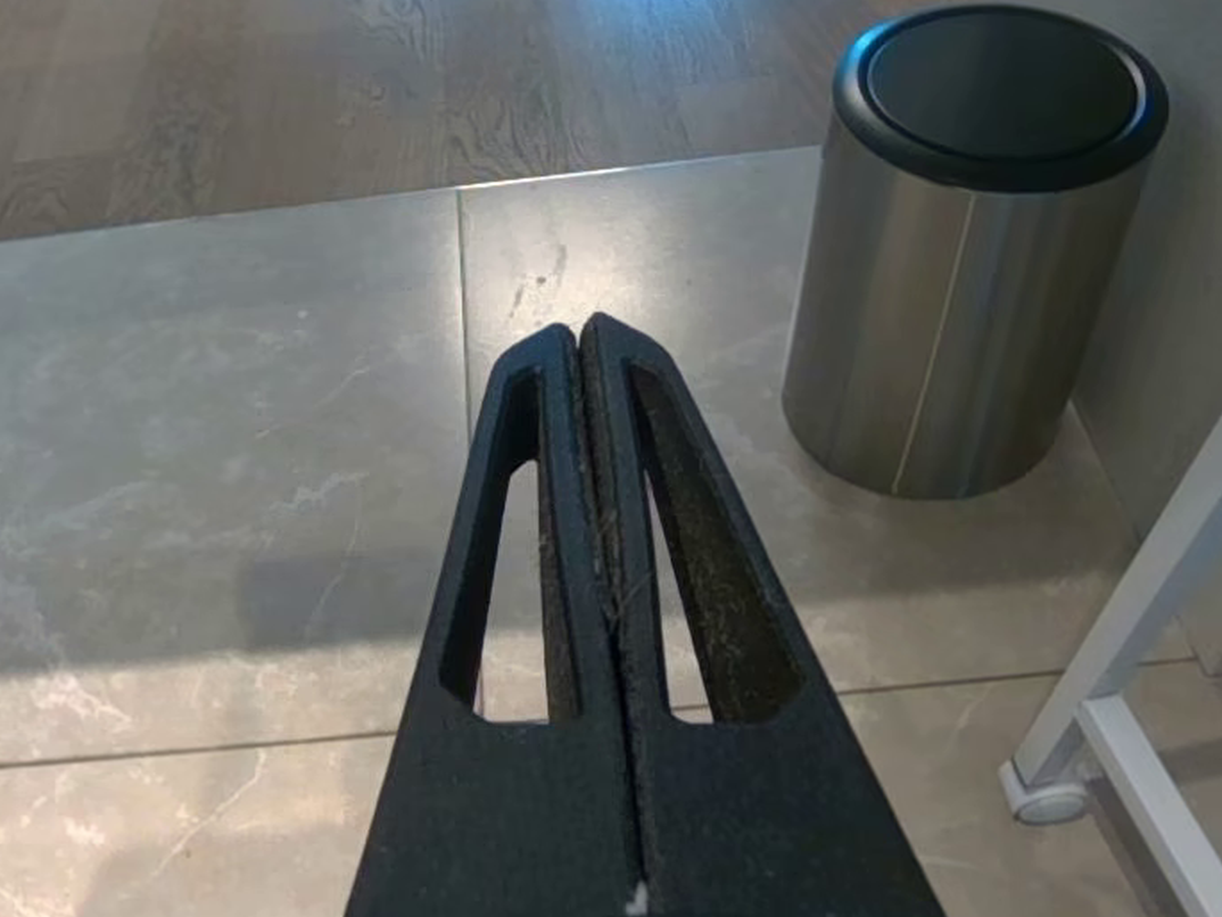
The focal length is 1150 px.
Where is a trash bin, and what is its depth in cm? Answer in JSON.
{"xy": [994, 95], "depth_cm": 70.6}
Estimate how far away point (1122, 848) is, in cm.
67.9
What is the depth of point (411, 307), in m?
1.03
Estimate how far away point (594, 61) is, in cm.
125.8
